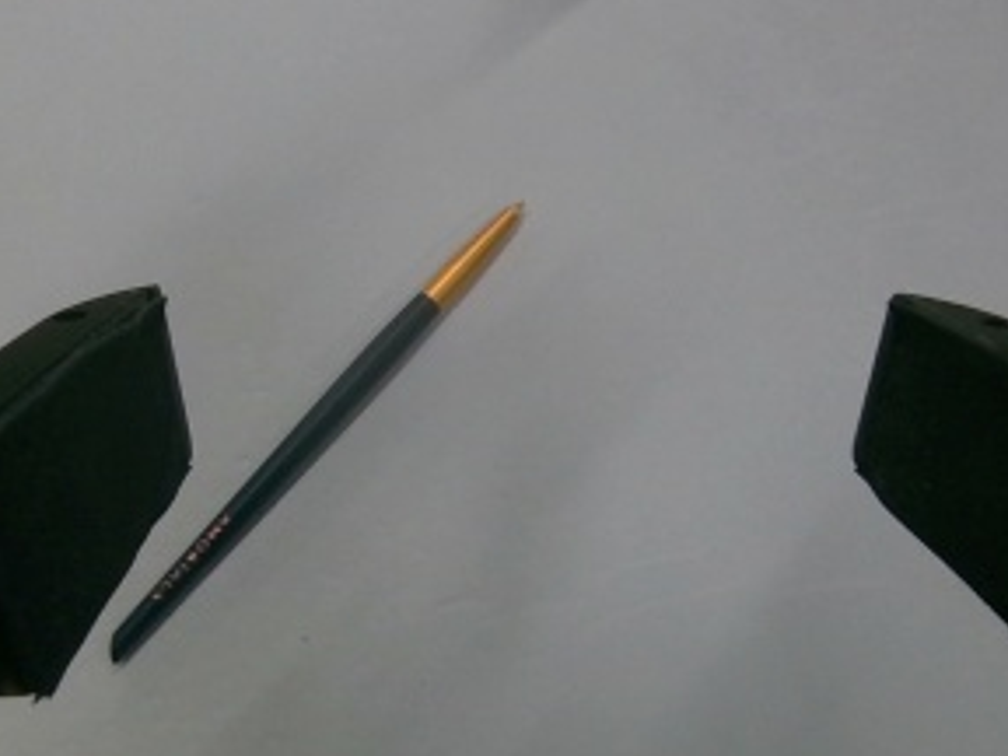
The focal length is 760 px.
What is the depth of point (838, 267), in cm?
20.8
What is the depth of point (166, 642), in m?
0.167
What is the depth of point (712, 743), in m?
0.164
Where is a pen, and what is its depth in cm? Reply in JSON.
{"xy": [316, 435], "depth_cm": 18.3}
